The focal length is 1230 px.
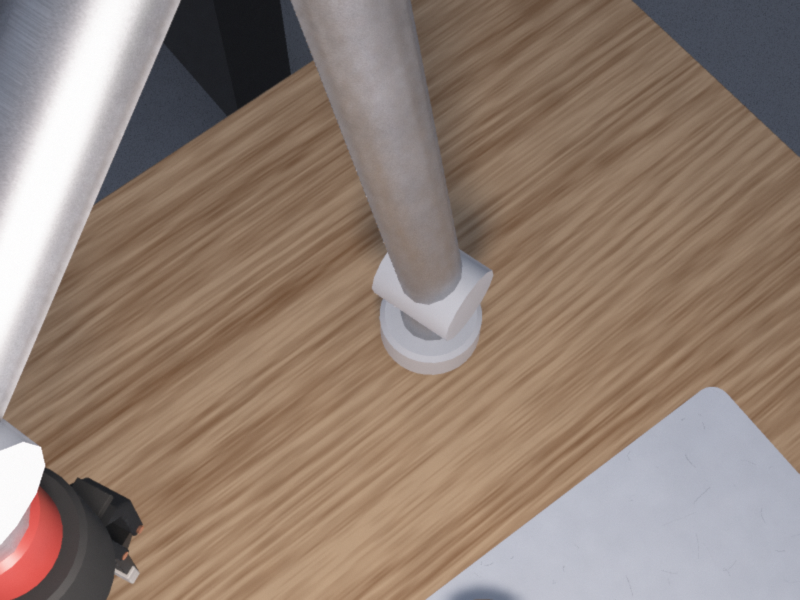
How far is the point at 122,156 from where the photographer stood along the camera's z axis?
212.0cm

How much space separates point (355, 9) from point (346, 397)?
21.16 inches

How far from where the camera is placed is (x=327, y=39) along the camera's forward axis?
19.22 inches

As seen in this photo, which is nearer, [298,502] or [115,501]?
[115,501]

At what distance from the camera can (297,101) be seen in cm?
107.6

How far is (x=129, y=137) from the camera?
213.5 centimetres

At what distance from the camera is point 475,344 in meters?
0.968

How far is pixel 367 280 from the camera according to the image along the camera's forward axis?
3.304ft

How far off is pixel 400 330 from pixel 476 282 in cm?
10.4

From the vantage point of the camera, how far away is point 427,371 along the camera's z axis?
96.3 cm

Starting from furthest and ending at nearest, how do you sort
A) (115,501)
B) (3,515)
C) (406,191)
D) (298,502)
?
(298,502), (406,191), (115,501), (3,515)

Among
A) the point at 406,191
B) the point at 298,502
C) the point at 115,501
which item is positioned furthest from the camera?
the point at 298,502

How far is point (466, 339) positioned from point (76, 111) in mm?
630

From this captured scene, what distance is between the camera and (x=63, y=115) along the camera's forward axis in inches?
13.37

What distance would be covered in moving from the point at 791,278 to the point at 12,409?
0.635 metres

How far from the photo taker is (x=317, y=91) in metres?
1.080

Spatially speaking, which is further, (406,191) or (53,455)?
(53,455)

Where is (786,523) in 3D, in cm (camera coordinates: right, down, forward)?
(29.2, 16.9, 92.6)

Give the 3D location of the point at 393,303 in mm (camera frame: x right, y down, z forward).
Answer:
(-5, 3, 900)

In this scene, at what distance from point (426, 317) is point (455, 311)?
2.6cm

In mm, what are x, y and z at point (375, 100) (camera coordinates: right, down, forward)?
(-11, -88, 542)

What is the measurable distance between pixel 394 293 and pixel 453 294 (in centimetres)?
4.6
